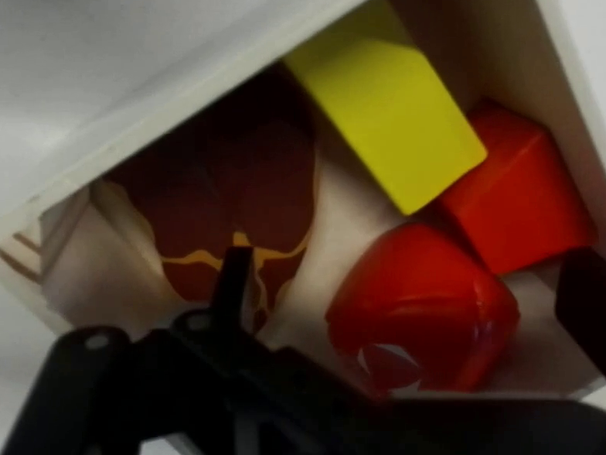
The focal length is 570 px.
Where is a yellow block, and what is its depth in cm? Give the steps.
Location: (386, 110)
Edge pixels: (344, 138), (435, 72)
Size in the image = √((435 − 344)² + (138 − 72)²) = 112 px
True size ≈ 2.9 cm
Depth = focal length × true size ÷ size in the image = 570 × 2.9 ÷ 112 = 14.8 cm
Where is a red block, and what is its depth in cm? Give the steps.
Location: (522, 193)
Edge pixels: (469, 241), (558, 149)
Size in the image = √((558 − 469)² + (241 − 149)²) = 128 px
True size ≈ 3.4 cm
Depth = focal length × true size ÷ size in the image = 570 × 3.4 ÷ 128 = 15.1 cm
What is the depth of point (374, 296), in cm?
16.1
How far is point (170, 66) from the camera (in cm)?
16.8
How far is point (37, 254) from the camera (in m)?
0.12
